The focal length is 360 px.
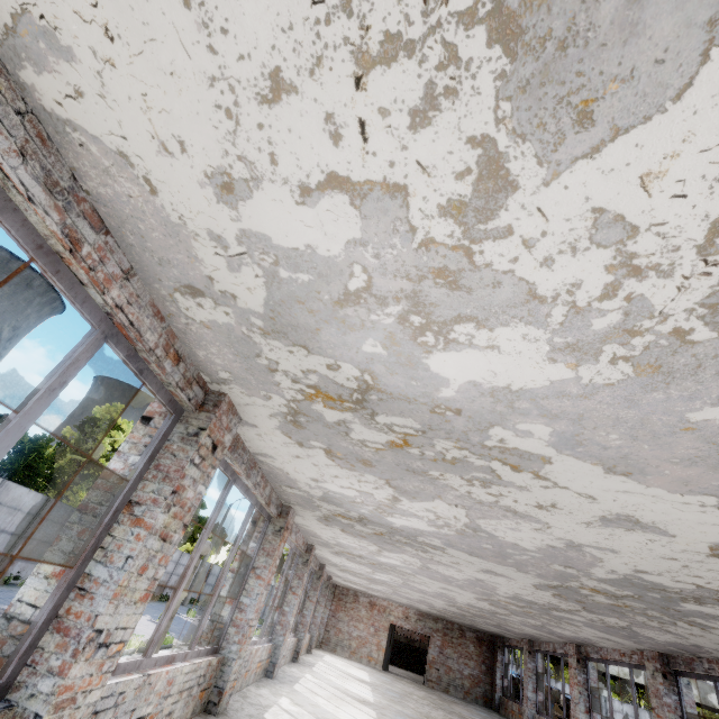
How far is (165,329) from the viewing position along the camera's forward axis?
292 centimetres

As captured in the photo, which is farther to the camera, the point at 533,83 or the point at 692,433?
the point at 692,433

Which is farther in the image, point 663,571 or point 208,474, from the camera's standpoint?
point 663,571

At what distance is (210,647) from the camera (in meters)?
5.59

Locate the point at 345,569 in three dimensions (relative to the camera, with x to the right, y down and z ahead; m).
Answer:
(-0.55, 8.15, 13.98)

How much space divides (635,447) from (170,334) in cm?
367

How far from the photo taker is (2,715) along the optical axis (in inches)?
88.5

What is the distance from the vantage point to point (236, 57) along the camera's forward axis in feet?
4.33

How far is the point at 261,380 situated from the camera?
3.30 meters

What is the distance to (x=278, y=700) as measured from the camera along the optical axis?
7.53 metres

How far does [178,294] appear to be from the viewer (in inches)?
102

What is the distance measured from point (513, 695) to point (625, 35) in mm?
36950

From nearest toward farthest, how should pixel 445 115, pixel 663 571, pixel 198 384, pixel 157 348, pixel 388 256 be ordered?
pixel 445 115, pixel 388 256, pixel 157 348, pixel 198 384, pixel 663 571

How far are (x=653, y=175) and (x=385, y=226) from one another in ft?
3.31

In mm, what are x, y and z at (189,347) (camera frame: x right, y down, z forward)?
(-1503, -104, 3174)

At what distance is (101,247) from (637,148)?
2721mm

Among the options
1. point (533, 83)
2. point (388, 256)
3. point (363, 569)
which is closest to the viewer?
point (533, 83)

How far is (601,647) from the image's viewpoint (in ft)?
39.3

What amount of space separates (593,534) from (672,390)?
2.89m

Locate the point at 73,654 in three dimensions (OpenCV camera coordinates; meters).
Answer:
(-1.98, 2.04, 2.49)

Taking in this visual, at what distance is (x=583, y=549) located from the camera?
4.63 meters

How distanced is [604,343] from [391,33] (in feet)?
5.61

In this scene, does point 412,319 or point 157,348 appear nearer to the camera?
point 412,319
